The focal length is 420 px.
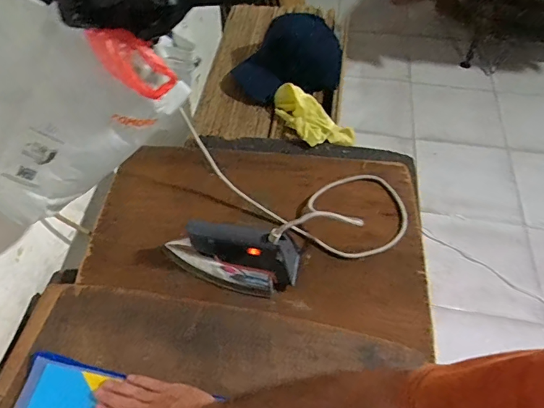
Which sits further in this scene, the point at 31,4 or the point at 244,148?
the point at 244,148

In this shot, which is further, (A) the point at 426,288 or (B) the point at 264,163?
(B) the point at 264,163

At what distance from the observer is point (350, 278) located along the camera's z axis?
70.0 cm

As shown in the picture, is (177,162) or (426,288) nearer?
(426,288)

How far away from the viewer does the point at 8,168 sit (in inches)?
17.14

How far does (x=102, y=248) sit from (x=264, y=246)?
0.307 m

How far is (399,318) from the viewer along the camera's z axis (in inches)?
26.18

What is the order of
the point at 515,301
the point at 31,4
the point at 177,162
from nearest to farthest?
the point at 31,4
the point at 177,162
the point at 515,301

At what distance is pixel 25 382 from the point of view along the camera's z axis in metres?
0.595

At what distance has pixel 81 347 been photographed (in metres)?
0.625

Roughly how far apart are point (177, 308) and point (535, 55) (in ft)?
7.962

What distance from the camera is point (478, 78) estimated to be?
7.476ft

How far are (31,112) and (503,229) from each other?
1.765 m

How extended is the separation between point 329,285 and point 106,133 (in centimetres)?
42.6

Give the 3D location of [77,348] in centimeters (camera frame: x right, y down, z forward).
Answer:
(-29.6, 22.0, 62.4)

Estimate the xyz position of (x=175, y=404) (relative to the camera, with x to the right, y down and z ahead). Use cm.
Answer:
(-12.5, 26.1, 54.3)

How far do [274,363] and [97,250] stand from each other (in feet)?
1.183

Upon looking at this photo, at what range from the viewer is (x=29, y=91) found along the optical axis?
37.5cm

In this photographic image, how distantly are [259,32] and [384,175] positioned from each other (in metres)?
0.528

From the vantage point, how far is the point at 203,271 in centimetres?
69.6

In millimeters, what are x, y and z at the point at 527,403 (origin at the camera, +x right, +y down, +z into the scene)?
(156, 123, 275)

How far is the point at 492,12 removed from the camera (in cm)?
225.7

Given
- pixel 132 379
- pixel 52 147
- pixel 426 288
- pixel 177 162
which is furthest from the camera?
pixel 177 162
